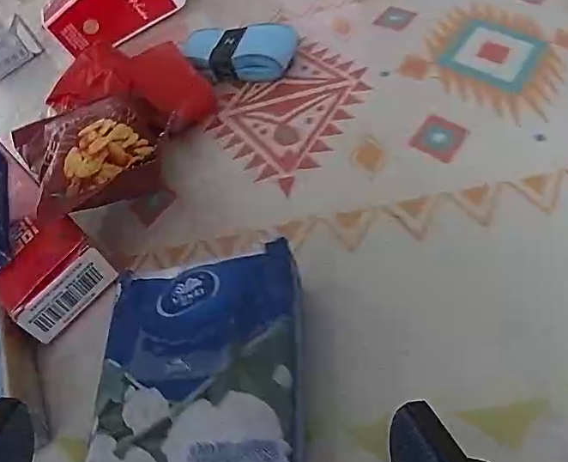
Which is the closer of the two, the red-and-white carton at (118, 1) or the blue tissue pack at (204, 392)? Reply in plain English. Between the red-and-white carton at (118, 1) and the blue tissue pack at (204, 392), the lens is nearest to the blue tissue pack.
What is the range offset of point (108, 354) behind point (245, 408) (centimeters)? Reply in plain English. The front-to-back separation from point (245, 408) back to point (108, 354) is 2.4 centimetres.
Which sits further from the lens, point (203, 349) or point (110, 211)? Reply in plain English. For point (110, 211) versus point (203, 349), the deeper object is point (110, 211).
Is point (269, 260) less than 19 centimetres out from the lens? yep
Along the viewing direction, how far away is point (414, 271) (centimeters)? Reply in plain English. Point (414, 271) sits 15.4 centimetres from the camera.
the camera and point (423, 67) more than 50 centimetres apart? nope
